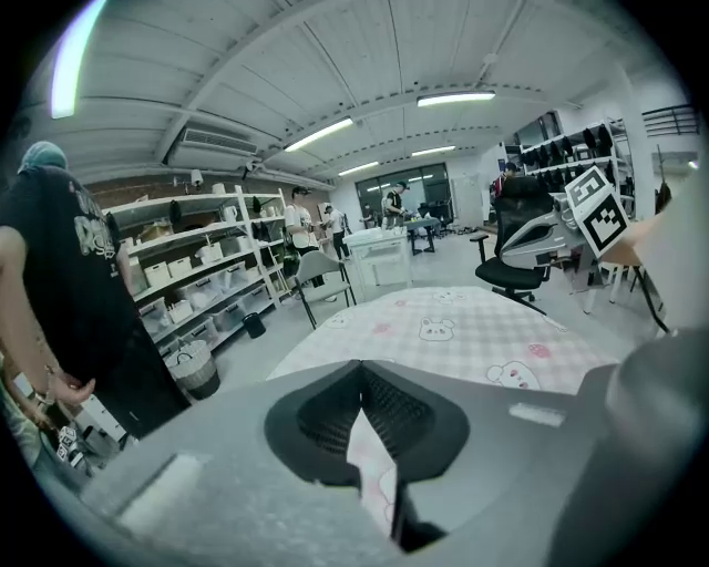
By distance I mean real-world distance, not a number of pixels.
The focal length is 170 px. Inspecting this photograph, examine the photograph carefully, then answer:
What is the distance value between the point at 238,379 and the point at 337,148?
465.4 cm

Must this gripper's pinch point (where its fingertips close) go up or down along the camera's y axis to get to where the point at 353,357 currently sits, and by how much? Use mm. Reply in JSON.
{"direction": "down", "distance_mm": 110}

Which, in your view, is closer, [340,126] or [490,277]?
[490,277]

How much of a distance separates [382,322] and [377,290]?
6.618 feet

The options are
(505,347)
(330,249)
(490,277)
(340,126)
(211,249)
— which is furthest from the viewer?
(330,249)

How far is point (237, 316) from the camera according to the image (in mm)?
1829

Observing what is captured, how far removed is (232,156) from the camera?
186.1 centimetres

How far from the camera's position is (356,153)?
3848 mm

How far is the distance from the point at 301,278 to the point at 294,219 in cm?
97.8

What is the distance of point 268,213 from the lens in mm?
2600

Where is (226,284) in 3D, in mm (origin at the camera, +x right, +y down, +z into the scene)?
(-1658, 42, 1789)

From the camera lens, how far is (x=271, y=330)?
1.941m

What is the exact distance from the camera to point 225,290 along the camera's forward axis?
1.754m

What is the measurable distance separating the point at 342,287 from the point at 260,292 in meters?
1.465

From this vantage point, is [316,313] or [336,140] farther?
[336,140]

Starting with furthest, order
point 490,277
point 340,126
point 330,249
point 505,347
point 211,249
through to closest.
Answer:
point 330,249 → point 340,126 → point 211,249 → point 490,277 → point 505,347

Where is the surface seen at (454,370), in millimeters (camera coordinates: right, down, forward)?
(173, 161, 254)

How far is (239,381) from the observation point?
118.9 centimetres

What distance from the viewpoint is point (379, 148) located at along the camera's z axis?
3.687m

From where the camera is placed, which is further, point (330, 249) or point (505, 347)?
point (330, 249)

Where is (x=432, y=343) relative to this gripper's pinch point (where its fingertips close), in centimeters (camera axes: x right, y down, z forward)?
(15.0, 8.1, 21.5)

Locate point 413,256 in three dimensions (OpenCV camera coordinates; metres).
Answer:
(1.208, -0.531, 3.499)

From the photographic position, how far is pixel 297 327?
6.293 ft

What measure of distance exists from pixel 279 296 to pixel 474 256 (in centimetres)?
363.6

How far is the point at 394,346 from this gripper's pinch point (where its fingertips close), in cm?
26.1

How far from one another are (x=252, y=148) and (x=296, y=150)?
4.022 feet

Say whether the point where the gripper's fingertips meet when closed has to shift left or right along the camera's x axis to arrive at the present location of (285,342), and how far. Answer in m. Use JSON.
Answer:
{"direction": "left", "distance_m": 0.797}
